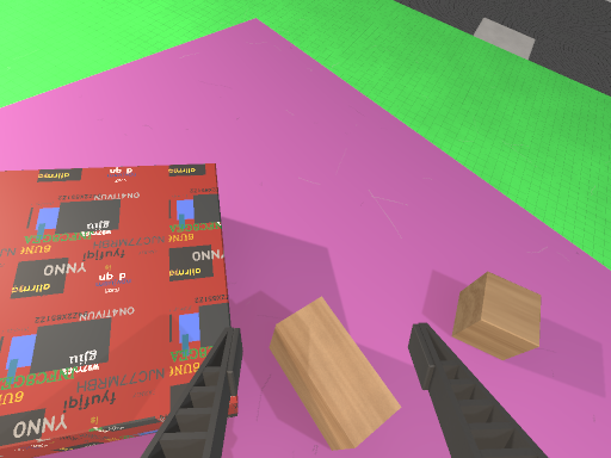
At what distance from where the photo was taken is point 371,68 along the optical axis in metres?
0.409

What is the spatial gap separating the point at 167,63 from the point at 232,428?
0.328 meters

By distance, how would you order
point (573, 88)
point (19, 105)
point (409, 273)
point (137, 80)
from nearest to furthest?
point (409, 273) < point (19, 105) < point (137, 80) < point (573, 88)

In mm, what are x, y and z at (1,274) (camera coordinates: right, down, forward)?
(-139, 21, 165)

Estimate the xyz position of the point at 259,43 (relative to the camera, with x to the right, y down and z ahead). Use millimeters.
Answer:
(-51, -205, 397)

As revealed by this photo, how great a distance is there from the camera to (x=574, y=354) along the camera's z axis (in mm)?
255

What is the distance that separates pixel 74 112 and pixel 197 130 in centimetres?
10.0

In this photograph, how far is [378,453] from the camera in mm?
202

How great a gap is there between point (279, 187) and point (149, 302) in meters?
0.151

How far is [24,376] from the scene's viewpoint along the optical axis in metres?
0.145

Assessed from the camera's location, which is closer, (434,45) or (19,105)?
(19,105)

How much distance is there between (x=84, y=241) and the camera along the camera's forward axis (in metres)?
0.180

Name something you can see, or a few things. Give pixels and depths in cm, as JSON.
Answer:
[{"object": "block", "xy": [332, 376], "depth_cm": 17.6}, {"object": "box", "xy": [105, 301], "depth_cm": 16.6}]

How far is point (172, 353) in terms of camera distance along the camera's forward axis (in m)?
0.159

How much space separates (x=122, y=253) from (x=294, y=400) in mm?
126

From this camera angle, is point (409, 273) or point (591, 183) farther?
point (591, 183)

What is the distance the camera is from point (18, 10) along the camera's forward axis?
0.363 metres

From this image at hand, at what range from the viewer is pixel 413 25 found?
1.574 feet
